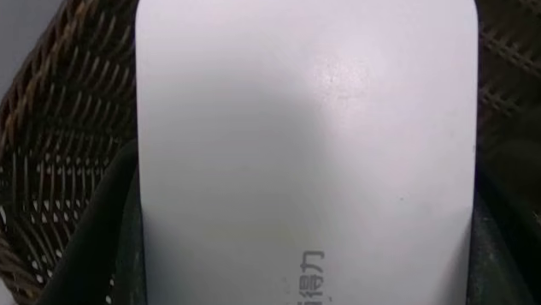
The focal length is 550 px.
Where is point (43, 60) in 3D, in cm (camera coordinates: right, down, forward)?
(-9.7, -3.9, 23.3)

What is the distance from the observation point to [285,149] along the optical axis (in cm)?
10.8

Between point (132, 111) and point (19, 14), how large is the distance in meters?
0.076

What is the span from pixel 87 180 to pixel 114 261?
20.4cm

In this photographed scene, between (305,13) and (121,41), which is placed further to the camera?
(121,41)

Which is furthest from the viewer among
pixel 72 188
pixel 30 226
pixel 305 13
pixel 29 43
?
pixel 72 188

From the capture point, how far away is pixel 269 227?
11.0 cm

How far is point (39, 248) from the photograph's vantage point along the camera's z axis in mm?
256

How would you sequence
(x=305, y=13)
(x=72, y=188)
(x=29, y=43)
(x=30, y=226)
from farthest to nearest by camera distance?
(x=72, y=188)
(x=30, y=226)
(x=29, y=43)
(x=305, y=13)

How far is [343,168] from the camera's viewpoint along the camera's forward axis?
0.108 metres

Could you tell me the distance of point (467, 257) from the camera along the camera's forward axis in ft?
0.363

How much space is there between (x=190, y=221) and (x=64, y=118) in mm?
169

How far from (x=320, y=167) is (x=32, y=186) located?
200mm

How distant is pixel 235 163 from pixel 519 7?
0.648ft

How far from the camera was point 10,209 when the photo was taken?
0.840 feet

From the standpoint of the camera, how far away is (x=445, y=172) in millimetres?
108

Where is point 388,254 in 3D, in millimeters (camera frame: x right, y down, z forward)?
(23, 20, 110)

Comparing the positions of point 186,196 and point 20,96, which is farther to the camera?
point 20,96

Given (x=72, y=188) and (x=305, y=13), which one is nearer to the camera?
(x=305, y=13)

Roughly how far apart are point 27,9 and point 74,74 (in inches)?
1.33

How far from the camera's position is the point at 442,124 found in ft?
0.352

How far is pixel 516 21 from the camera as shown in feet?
0.825

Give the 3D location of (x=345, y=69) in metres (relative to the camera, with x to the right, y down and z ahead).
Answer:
(0.014, -0.016, 0.106)
